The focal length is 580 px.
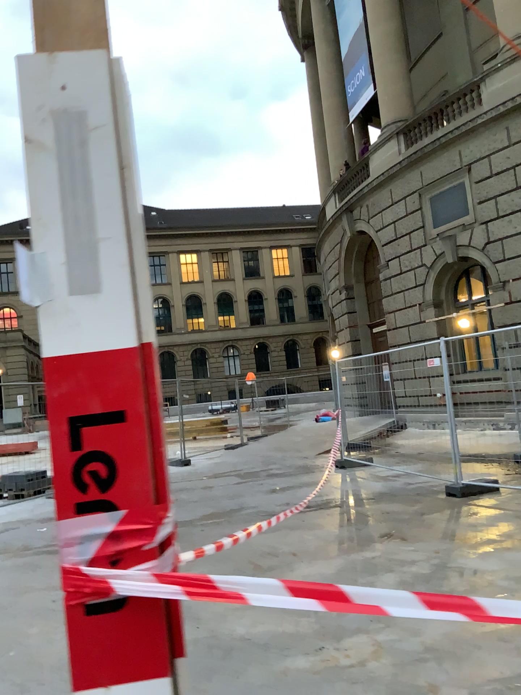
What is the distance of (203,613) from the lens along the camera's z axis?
3918 millimetres

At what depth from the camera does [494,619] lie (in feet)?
11.3

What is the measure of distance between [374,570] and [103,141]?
14.0 ft

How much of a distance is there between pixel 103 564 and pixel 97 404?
0.24m

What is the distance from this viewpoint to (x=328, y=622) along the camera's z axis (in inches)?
141

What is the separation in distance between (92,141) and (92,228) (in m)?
0.15

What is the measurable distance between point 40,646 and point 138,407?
330 cm

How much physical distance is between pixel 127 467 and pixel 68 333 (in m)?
0.23

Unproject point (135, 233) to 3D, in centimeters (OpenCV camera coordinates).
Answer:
(-20, -17, 93)

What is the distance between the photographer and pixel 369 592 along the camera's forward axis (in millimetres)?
4051

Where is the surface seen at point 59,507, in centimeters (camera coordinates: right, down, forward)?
(-31, 26, 90)

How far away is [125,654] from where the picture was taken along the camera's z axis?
0.87m

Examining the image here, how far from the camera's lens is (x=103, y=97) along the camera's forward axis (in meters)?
0.93

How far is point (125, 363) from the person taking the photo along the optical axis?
90 centimetres

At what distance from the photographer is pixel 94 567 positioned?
2.87 ft

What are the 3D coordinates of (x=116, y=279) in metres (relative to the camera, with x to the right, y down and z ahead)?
(-0.22, -0.09, 0.90)

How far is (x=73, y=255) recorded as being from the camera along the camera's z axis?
0.88 meters
